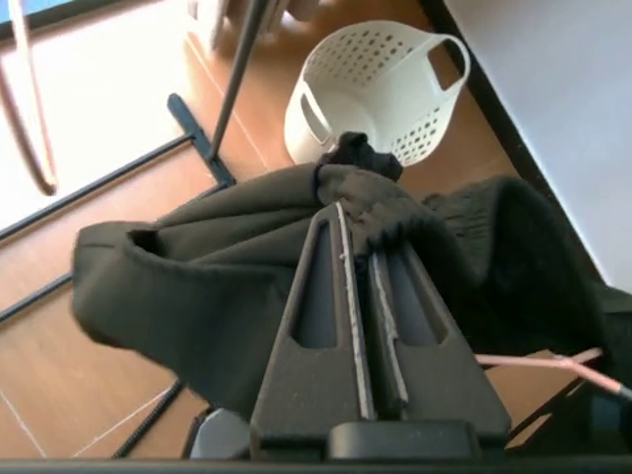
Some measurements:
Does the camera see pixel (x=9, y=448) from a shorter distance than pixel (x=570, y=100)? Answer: yes
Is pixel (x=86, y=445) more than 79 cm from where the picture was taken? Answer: yes
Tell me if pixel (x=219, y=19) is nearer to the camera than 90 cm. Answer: no
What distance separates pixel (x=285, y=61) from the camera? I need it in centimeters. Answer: 130.2 cm
